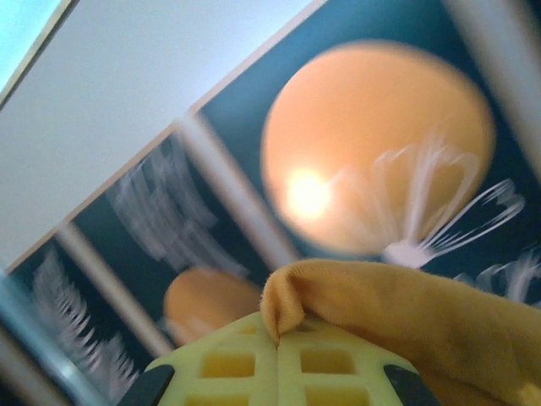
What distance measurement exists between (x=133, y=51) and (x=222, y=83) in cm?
13.5

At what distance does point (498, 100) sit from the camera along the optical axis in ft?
1.136

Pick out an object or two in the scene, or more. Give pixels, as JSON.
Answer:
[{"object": "cloth", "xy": [397, 313]}]

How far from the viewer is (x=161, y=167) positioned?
50.4cm

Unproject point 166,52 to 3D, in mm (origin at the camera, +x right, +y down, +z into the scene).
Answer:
(-135, -202, 434)

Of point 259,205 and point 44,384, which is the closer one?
point 259,205

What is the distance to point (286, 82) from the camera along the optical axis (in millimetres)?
402

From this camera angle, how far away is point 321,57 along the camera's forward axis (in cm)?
38.1

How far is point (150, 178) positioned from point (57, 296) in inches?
15.76

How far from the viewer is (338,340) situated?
72mm

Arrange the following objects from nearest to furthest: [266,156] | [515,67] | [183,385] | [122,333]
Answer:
[183,385] → [515,67] → [266,156] → [122,333]

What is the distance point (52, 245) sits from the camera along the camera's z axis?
0.648 meters

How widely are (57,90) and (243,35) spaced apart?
12.61 inches

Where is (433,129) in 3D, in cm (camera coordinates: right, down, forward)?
(18.4, -8.7, 37.5)

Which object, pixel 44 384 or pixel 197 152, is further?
pixel 44 384

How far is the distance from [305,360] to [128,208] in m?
0.543

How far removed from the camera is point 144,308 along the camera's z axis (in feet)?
2.077

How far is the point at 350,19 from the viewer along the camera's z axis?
0.359 m
